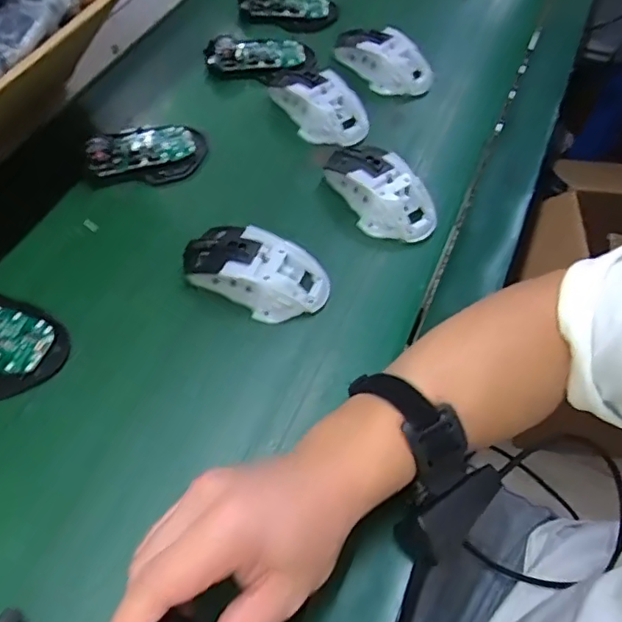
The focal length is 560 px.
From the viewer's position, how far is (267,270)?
1.388 ft

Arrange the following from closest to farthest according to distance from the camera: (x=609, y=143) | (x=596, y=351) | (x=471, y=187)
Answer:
(x=596, y=351), (x=471, y=187), (x=609, y=143)

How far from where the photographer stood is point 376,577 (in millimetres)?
333

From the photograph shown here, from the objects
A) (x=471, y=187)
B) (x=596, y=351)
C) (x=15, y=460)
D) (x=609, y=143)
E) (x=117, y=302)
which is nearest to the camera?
(x=596, y=351)

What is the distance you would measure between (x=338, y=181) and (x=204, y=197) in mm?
122

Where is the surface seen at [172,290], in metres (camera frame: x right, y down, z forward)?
(-0.109, -0.016, 0.442)

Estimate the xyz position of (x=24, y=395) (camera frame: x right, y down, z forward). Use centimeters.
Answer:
(-19.8, 5.9, 39.0)

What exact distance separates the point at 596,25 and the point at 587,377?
965 mm

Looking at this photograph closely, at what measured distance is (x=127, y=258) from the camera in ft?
1.529

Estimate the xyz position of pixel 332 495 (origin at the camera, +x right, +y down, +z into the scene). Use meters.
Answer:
(0.011, 0.097, 0.299)

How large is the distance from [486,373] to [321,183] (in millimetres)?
251

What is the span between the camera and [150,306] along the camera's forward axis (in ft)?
1.431

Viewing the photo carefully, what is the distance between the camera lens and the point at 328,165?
1.672 feet

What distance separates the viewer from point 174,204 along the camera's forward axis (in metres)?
0.503

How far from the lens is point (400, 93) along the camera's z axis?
1.936ft

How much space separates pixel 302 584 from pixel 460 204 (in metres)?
0.369

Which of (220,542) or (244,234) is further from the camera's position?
(244,234)

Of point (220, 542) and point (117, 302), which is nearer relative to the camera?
point (220, 542)

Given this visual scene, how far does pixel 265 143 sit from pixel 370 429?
324 millimetres

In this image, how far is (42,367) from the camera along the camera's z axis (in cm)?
39.8

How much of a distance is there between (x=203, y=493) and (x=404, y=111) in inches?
17.82

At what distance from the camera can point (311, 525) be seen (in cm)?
28.2

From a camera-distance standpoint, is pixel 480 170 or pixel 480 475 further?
pixel 480 170
